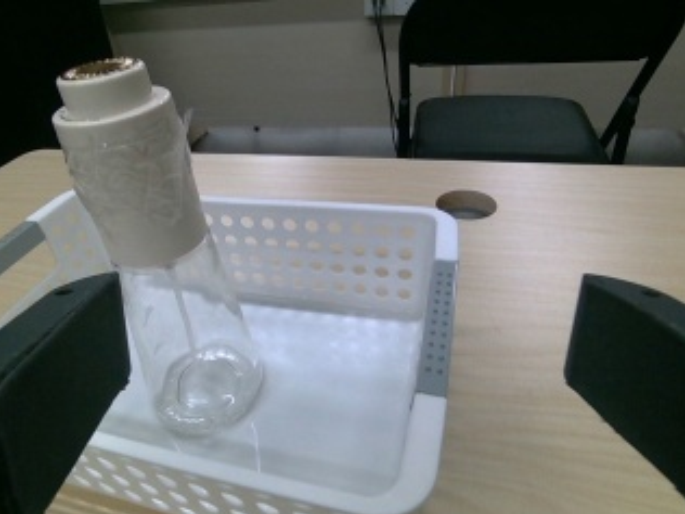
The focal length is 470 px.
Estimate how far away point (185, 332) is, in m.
0.209
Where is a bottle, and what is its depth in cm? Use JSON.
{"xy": [120, 129], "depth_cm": 16.1}
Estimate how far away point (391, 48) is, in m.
1.441
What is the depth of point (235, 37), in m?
1.561
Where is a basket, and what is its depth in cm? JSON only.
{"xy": [339, 267], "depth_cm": 29.7}
